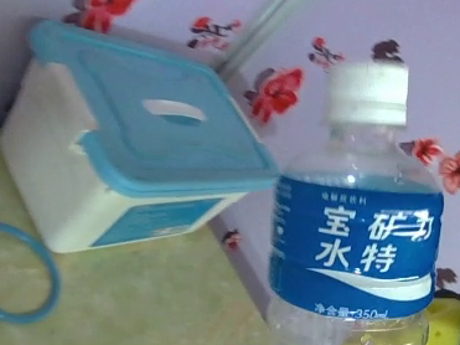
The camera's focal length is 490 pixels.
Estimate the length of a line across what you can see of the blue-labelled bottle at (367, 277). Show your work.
Actual size ~ 6.0 cm
Edges: (270, 268), (433, 284)
Size in pixels = sqrt((433 - 270)**2 + (284 - 268)**2) = 164 px
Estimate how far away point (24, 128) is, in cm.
58.3
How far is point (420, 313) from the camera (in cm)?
17.9
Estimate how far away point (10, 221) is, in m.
0.581
